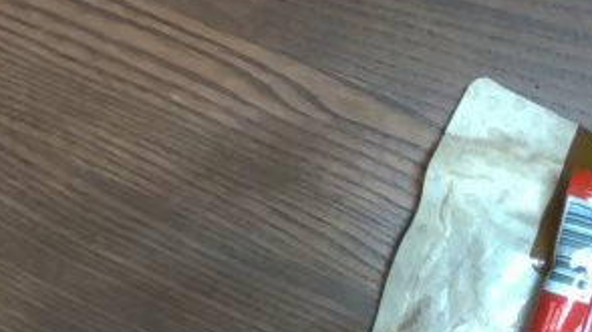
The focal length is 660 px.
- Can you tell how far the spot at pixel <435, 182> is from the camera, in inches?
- 9.8 inches
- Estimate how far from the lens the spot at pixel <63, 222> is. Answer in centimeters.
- 26.3 centimeters
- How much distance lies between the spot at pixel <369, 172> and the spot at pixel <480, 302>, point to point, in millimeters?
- 66 millimeters
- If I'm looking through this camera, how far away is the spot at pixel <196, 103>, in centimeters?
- 26.5 centimeters
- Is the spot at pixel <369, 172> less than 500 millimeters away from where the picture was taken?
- Yes
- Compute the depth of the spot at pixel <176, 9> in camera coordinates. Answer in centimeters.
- 27.0 centimeters
